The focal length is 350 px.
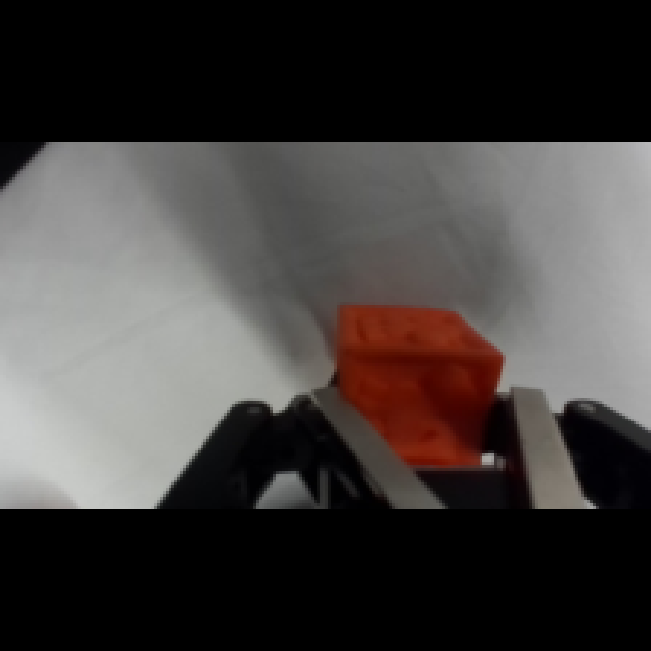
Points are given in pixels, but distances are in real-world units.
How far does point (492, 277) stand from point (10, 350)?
277 mm

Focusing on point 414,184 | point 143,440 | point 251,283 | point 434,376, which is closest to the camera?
point 434,376

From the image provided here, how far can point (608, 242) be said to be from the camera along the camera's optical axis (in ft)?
0.55

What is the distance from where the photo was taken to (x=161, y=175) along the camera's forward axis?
0.568 ft

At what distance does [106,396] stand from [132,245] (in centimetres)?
9.6

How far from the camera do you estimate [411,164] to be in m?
0.16

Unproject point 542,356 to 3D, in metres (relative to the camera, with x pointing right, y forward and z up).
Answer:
(0.115, 0.188, -0.014)

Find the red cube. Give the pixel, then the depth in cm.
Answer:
(417, 382), 11.3 cm

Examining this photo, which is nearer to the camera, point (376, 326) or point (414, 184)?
point (376, 326)

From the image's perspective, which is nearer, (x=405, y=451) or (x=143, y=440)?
(x=405, y=451)

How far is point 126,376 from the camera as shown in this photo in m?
0.21

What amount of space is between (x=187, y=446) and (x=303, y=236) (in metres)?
0.15

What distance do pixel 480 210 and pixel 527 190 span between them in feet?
0.07

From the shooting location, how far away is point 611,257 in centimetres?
17.0

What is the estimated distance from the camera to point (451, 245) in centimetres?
17.4

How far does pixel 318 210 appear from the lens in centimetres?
17.3

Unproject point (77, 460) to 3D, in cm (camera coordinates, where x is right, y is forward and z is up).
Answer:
(-16.4, 23.1, -8.6)

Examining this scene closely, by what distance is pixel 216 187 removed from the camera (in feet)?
0.57
